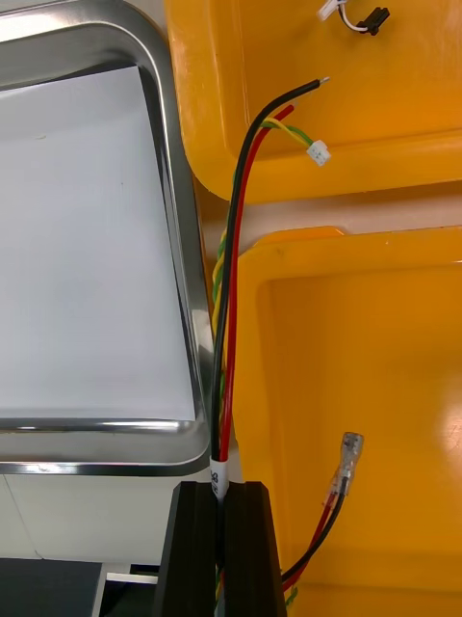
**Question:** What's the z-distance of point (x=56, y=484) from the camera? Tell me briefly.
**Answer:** About 30.5 cm.

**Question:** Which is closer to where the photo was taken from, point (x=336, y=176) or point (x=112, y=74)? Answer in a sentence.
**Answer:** Point (x=336, y=176) is nearer the lens.

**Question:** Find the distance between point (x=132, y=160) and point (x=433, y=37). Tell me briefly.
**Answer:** Looks like 15.6 cm.

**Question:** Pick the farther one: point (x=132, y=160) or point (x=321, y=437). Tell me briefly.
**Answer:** Farther: point (x=321, y=437)

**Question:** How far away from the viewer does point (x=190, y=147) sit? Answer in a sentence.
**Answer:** It's 14.0 cm away.

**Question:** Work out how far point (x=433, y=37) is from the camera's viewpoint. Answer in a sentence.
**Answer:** It's 17.1 cm away.

